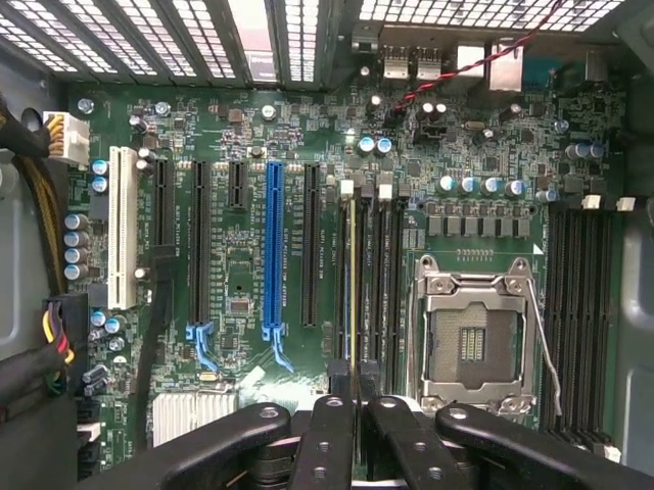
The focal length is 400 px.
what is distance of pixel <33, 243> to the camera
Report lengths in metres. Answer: 0.204m
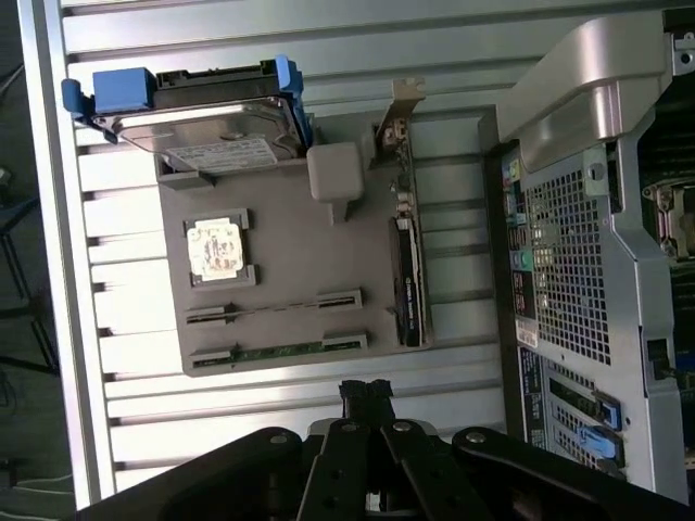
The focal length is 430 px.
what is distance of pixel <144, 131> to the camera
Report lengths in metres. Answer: 0.230m
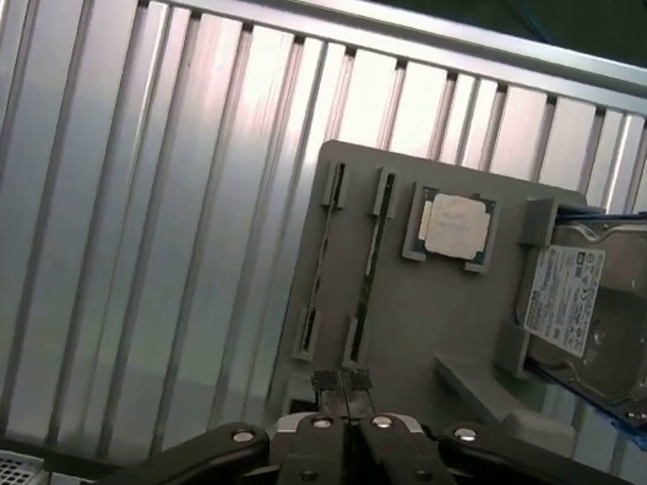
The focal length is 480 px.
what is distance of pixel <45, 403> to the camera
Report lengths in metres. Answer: 0.364m
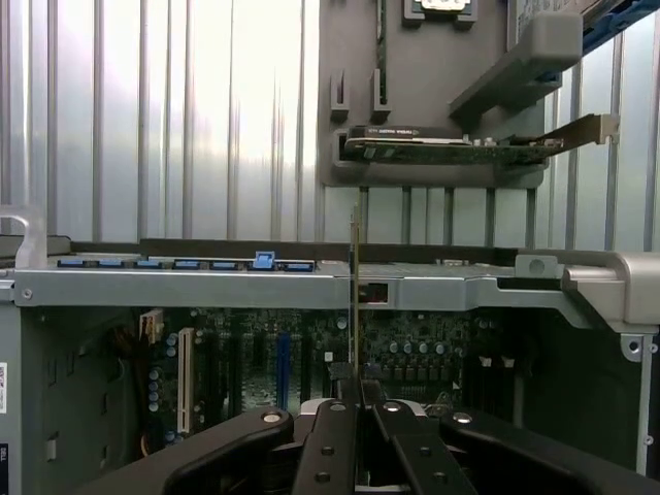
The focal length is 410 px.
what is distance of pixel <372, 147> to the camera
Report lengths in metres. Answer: 0.299m
